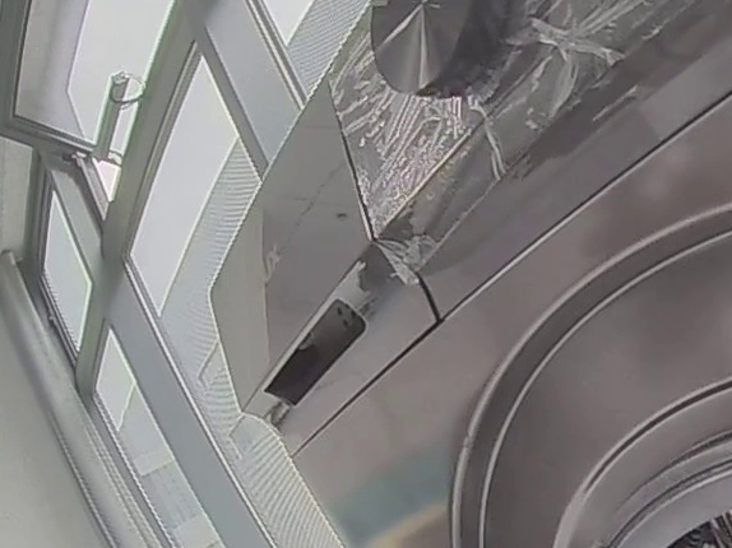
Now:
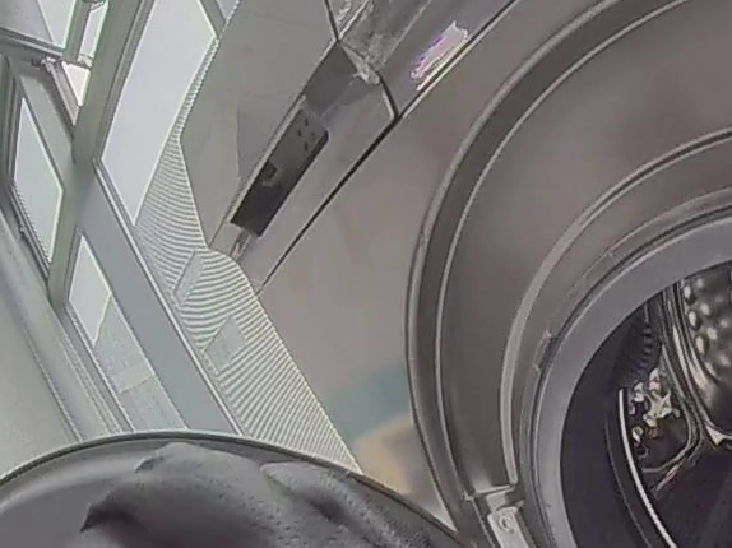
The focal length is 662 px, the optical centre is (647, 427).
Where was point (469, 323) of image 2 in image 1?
[514, 518]
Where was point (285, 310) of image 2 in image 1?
[321, 477]
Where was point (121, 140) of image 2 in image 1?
[150, 236]
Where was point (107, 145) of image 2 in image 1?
[136, 241]
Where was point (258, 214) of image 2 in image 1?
[293, 386]
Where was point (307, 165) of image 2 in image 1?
[344, 349]
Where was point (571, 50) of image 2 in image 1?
[617, 276]
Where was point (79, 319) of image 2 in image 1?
[105, 407]
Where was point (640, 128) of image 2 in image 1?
[690, 355]
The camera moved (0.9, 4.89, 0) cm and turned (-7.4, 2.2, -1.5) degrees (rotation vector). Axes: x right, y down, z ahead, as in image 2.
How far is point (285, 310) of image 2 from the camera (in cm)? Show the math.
Same point in image 1: (321, 477)
Lens distortion: too large to triangulate
Depth by eye ≈ 36.8 cm
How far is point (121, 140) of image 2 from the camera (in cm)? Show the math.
Same point in image 1: (150, 236)
Lens distortion: too large to triangulate
Depth by eye ≈ 185.1 cm
